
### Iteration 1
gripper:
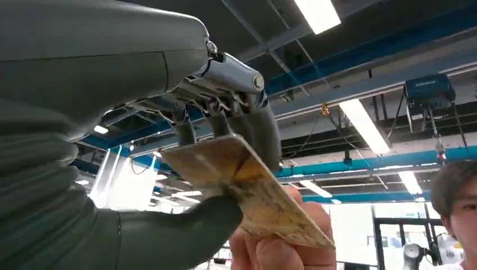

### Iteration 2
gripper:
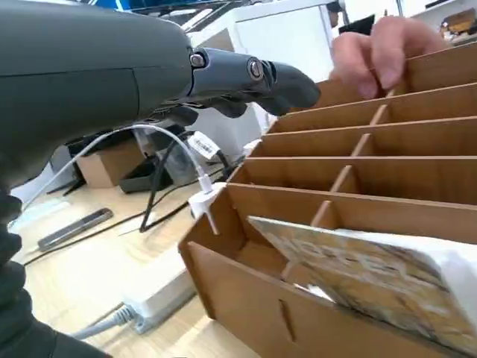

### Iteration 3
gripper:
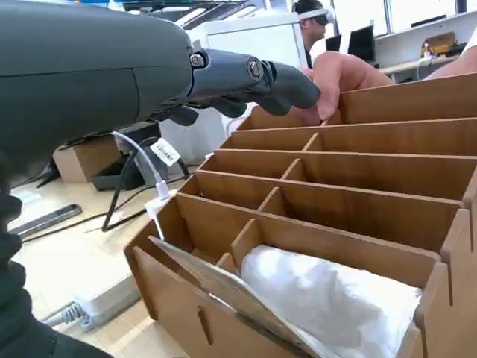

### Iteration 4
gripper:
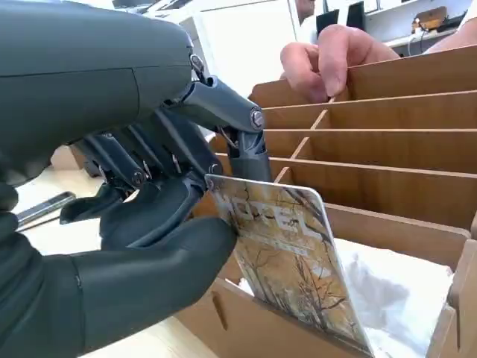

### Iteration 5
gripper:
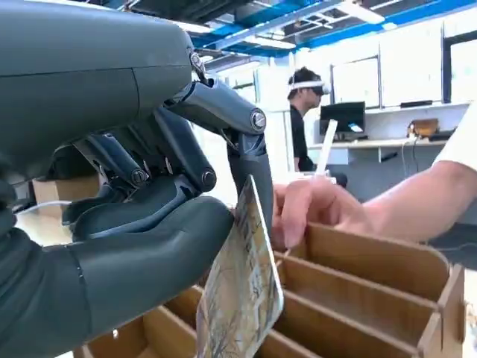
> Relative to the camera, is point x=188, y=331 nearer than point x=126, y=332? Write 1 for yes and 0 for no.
1
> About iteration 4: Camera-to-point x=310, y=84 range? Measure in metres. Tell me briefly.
About 0.22 meters from the camera.
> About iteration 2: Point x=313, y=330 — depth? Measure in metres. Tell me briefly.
Approximately 0.14 meters.
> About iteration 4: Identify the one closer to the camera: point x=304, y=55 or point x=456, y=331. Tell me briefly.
Point x=456, y=331 is the nearer one.
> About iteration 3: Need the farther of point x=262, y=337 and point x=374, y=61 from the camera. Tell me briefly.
Point x=374, y=61 is more distant.
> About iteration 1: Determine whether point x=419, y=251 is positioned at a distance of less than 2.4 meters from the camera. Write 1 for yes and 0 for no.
1
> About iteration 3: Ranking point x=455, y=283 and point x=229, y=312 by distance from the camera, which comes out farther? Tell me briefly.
Point x=229, y=312.
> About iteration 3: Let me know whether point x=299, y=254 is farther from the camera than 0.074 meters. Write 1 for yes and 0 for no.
1
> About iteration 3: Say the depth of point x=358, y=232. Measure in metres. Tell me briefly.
Roughly 0.16 meters from the viewpoint.
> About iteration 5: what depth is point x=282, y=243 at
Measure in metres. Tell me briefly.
Approximately 0.23 meters.
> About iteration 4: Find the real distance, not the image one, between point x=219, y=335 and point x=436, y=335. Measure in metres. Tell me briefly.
Close to 0.12 meters.
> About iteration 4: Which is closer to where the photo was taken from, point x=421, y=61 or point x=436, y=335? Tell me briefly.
Point x=436, y=335 is closest.
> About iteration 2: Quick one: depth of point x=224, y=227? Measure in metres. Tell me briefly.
About 0.24 meters.
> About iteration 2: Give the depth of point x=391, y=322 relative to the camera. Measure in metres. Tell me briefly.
That's 0.10 meters.
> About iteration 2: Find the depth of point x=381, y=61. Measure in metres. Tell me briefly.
Looks like 0.20 meters.
